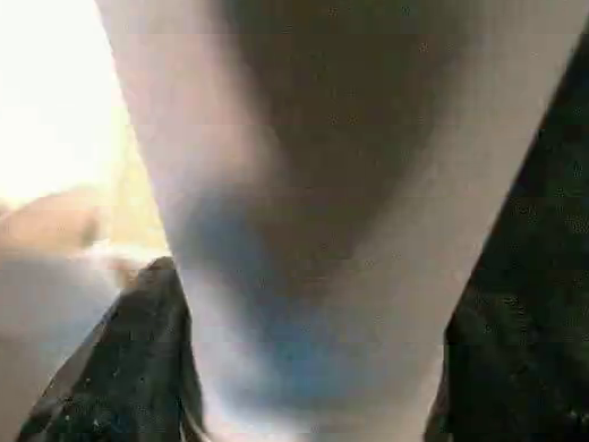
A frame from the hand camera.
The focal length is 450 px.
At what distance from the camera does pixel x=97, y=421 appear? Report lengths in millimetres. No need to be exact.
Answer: 60
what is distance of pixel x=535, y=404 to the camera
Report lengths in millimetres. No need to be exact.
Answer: 64
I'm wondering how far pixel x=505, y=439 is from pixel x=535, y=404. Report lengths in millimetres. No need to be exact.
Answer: 9
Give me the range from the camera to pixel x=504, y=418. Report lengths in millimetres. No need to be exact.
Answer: 69
